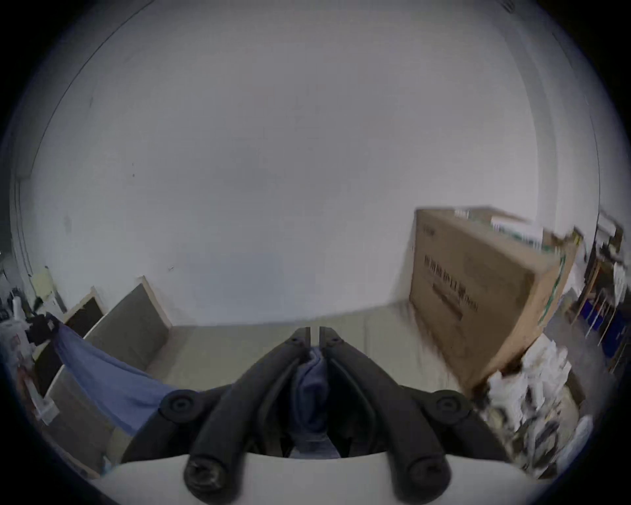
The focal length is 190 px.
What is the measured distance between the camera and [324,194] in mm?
728

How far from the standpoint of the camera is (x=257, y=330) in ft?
2.960

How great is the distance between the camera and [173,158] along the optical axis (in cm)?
61.6

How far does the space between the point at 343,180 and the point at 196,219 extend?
0.674m

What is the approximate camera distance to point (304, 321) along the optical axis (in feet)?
3.076

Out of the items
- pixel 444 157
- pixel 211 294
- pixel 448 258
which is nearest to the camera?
pixel 448 258

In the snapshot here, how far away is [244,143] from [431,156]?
31.72 inches

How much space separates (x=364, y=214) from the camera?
76.8 centimetres

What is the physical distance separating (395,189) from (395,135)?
0.780 ft

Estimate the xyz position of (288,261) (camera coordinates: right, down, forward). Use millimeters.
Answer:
(-123, 37, 833)

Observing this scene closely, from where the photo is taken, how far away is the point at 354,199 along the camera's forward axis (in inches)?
29.10

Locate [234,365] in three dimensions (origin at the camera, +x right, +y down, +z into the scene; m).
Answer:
(-0.365, 0.507, 0.695)

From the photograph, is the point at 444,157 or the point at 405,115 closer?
the point at 405,115

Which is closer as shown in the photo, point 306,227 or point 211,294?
point 306,227

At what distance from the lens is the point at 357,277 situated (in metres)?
0.882

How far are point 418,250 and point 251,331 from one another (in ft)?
3.078

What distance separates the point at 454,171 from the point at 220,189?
1077mm

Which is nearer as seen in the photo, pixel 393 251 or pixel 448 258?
pixel 448 258

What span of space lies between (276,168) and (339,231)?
1.219 ft

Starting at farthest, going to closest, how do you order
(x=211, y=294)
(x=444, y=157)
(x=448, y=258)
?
(x=211, y=294)
(x=444, y=157)
(x=448, y=258)

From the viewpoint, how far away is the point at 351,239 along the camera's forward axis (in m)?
0.807

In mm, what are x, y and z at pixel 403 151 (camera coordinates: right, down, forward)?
(372, -428, 656)

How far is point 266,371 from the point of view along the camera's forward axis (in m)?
0.067
